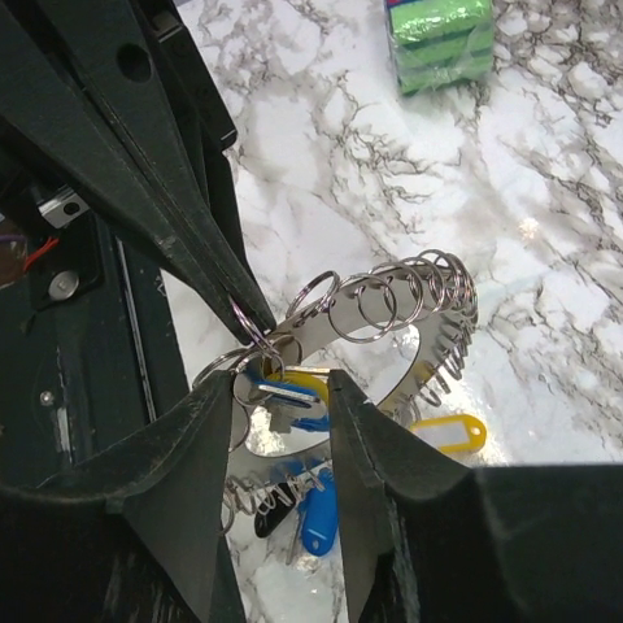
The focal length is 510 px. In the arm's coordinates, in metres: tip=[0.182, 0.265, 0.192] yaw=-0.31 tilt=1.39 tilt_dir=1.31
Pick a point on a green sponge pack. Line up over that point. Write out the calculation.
Green sponge pack: pixel (441, 38)
Spot straight below the gripper: (296, 402)
Error right in the image ≈ 0.089 m
Error up in the image ≈ 0.309 m
Image right, in the arm's axes = (cos(yaw), sin(yaw)) = (cos(-0.31), sin(-0.31)) = (0.952, -0.305)
Image up, in the arm's axes = (-sin(yaw), cos(yaw)) = (0.305, 0.952)
Move = error right × image right + error up × image up = 0.089 × (0.952, -0.305) + 0.309 × (0.305, 0.952) = (0.179, 0.267) m
New position = tip + move = (0.182, 0.265) + (0.179, 0.267) = (0.361, 0.532) m
Length of the move = √(0.179² + 0.267²) = 0.321 m
Lined up to begin with (within 0.02 m)? 0.321 ≥ 0.02, so no
